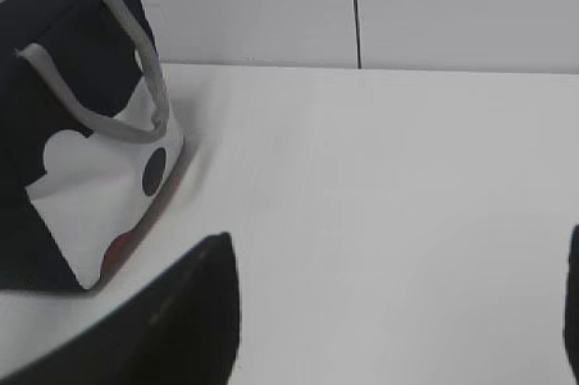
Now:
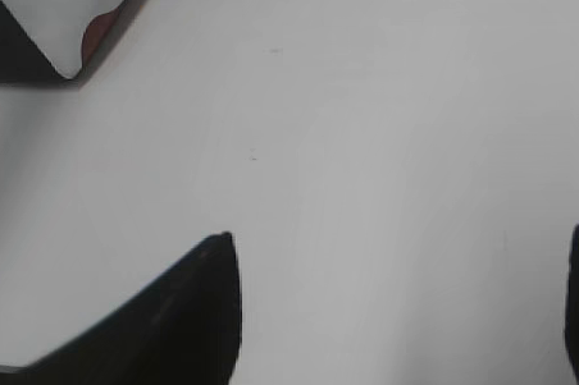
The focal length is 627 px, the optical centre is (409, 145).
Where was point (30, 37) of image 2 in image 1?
[62, 255]
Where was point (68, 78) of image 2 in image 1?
[86, 288]
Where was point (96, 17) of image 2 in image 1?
[118, 236]
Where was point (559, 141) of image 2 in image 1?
[499, 353]
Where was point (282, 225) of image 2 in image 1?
out of view
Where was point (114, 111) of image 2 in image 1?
hidden
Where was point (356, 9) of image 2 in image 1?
[335, 231]
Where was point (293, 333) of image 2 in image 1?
out of view
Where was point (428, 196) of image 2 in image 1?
out of view
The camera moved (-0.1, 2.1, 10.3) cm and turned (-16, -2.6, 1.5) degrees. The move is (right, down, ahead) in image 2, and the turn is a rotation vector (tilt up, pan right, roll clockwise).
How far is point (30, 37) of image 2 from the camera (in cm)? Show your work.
In image 1: (62, 255)
Lens distortion: small
Corrected for the turn = (62, 255) rotated by (16, 2.6, -1.5) degrees = (103, 86)
Disparity in x = 103 - 30 = 73 px
Pixels from centre = 103 - 409 = -306 px
Depth = (focal length * move right - pixels from centre * move ahead) / disparity = (627 * (-0.1) - (-306) * 10.3) / 73 = (-62.7 - (-3151.8)) / 73 = 3089.1 / 73 = 42.3 cm
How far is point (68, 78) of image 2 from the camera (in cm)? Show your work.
In image 1: (86, 288)
Lens distortion: small
Corrected for the turn = (86, 288) rotated by (16, 2.6, -1.5) degrees = (130, 117)
Disparity in x = 130 - 68 = 62 px
Pixels from centre = 130 - 409 = -279 px
Depth = (focal length * move right - pixels from centre * move ahead) / disparity = (627 * (-0.1) - (-279) * 10.3) / 62 = (-62.7 - (-2873.7)) / 62 = 2811 / 62 = 45.3 cm
